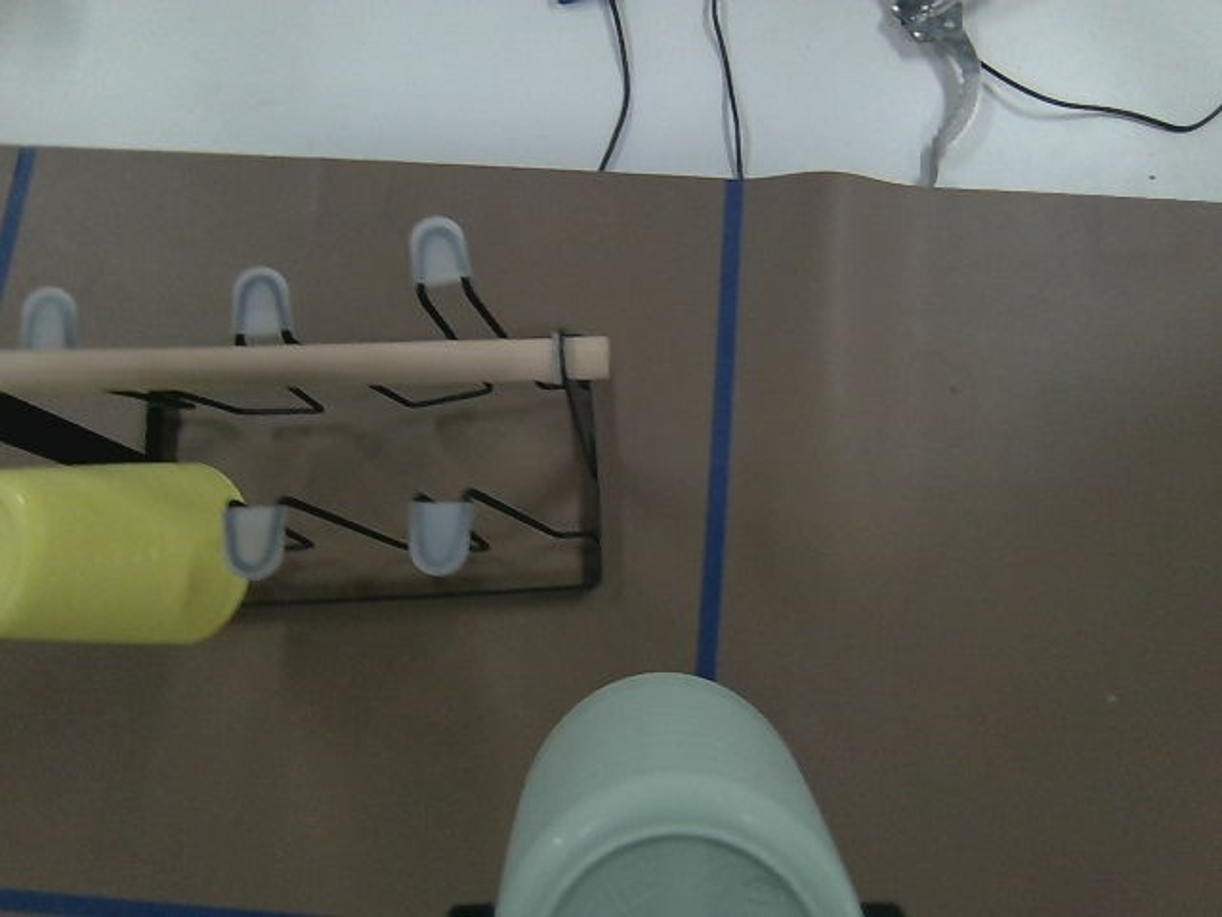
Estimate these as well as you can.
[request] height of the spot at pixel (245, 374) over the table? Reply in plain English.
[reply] It's 179 millimeters up.
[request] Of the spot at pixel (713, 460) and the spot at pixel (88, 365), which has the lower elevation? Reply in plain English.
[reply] The spot at pixel (713, 460) is lower.
